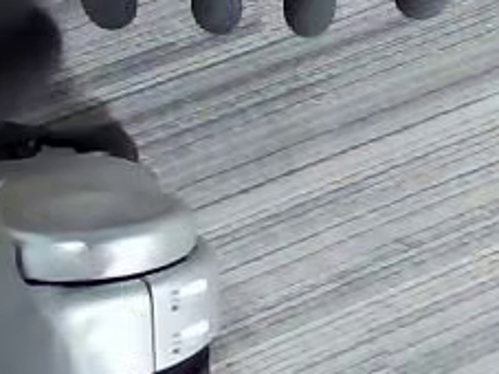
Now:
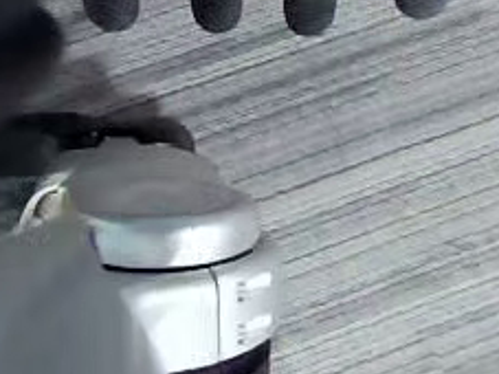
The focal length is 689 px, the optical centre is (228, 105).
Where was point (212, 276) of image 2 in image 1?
[145, 286]
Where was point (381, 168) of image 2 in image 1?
[328, 169]
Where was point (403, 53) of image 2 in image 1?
[349, 54]
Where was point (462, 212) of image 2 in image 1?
[409, 210]
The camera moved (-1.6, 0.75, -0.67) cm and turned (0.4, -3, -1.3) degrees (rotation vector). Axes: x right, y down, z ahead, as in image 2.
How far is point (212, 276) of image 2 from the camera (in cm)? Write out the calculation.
Same point in image 1: (145, 286)
Lens distortion: small
Corrected for the turn = (145, 286) rotated by (-0.4, 3, 1.3) degrees = (177, 289)
Shift in x = 177 − 212 = -35 px
Pixels from centre = 177 − 228 = -51 px
Depth = (focal length × move right − pixels from centre × move ahead) ÷ shift = (689 × (-1.6) − (-51) × (-0.67)) ÷ (-35) = (-1102.4 − 34.17) ÷ (-35) = -1136.57 ÷ (-35) = 32.5 cm
